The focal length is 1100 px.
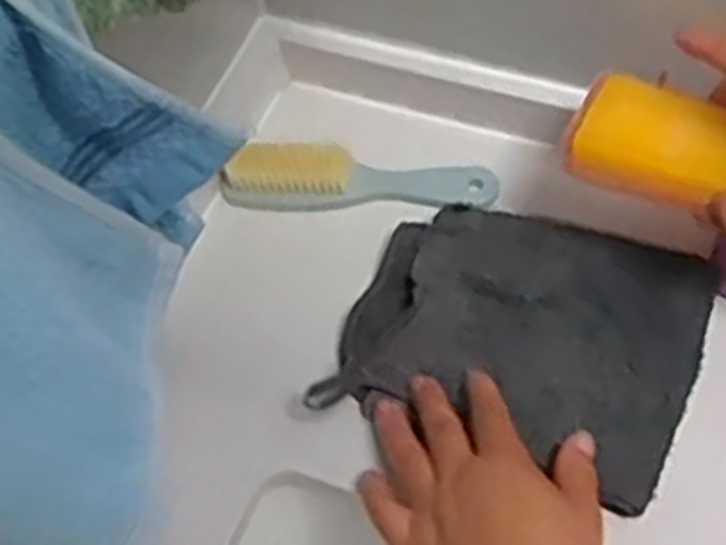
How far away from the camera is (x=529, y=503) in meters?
0.505

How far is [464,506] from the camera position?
513 mm

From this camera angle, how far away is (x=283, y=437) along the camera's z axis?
60.4 cm

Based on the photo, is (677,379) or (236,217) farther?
(236,217)

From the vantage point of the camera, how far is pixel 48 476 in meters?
0.364

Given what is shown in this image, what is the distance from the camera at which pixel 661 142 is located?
1.816ft

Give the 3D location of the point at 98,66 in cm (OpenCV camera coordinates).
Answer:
(-8.0, -6.3, 34.1)

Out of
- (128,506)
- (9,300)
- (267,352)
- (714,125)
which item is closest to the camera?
(9,300)

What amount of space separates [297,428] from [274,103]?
0.837 feet

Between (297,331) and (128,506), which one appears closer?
(128,506)

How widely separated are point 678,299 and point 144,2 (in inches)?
12.98

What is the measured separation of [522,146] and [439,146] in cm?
5.8

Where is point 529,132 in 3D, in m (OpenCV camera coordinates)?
(0.106, -0.089, 0.693)

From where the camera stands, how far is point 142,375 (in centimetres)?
40.6

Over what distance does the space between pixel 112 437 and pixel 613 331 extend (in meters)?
0.309

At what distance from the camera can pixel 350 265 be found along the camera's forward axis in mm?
664

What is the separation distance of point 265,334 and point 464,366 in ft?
0.382

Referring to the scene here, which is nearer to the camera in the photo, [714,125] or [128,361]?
[128,361]

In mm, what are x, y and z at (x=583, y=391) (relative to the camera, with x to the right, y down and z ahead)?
(119, 64, 590)

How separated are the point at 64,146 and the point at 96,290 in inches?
1.98

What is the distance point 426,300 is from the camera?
0.626 meters

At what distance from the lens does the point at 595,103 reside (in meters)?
0.572

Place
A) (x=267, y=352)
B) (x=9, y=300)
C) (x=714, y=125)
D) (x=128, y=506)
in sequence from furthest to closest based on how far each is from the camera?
(x=267, y=352) > (x=714, y=125) > (x=128, y=506) > (x=9, y=300)
